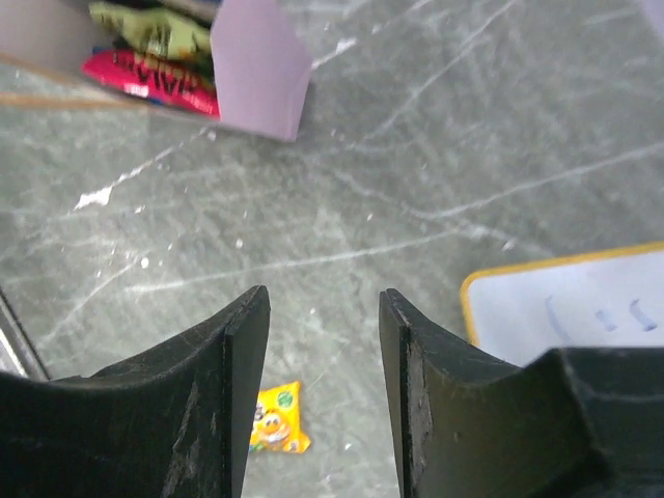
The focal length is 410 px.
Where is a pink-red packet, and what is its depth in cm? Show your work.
Location: (146, 77)
Edge pixels: (149, 98), (160, 59)
Span in the image = sqrt((160 - 149)**2 + (98 - 59)**2) = 41 px
Real span ~ 2.8 cm
Distance = focal length * real span / span in the image = 410 * 2.8 / 41 = 28.0 cm
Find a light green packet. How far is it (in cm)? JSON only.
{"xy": [158, 31], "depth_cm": 26.2}
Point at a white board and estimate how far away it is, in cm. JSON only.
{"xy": [598, 298], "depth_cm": 31.7}
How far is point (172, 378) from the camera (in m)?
0.069
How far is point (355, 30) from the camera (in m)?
0.417
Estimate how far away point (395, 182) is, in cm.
40.8
